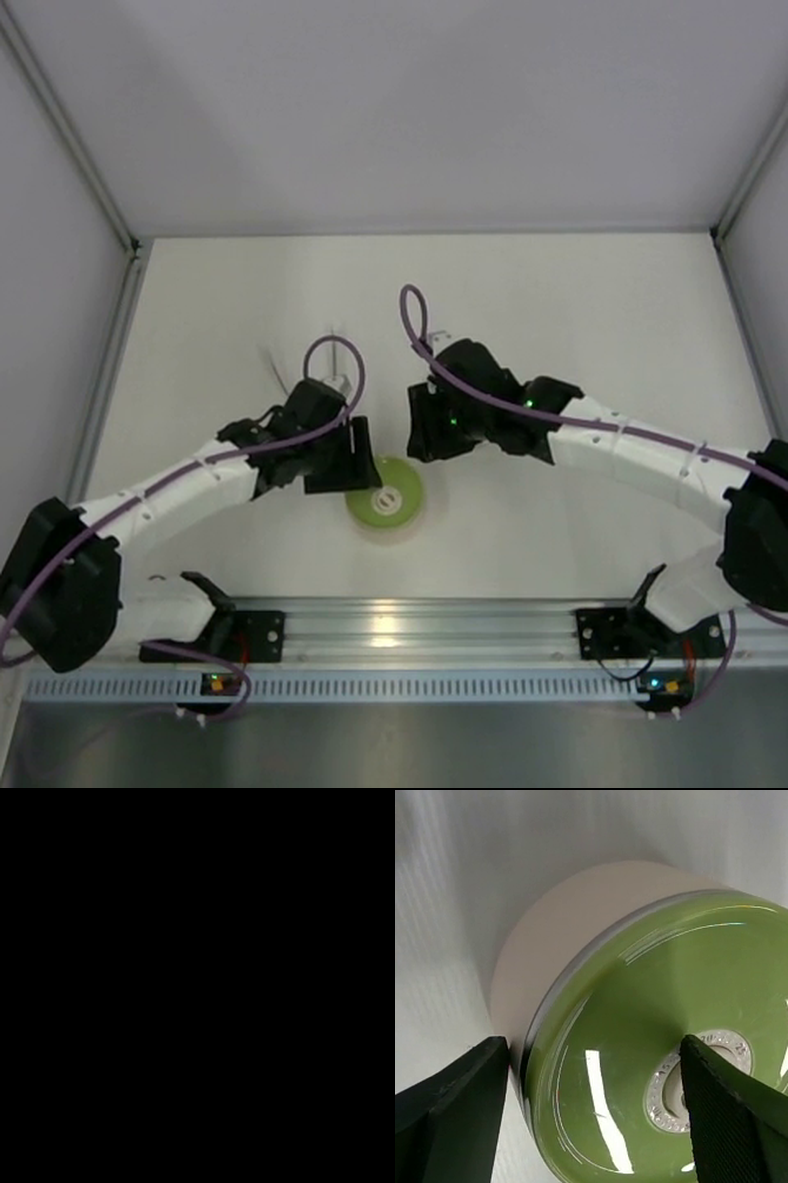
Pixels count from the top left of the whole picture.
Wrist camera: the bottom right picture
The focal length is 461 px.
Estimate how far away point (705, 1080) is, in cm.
11.2
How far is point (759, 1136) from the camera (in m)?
0.075
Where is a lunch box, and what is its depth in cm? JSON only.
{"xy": [547, 935], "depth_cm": 15.4}
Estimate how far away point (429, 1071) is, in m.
0.194
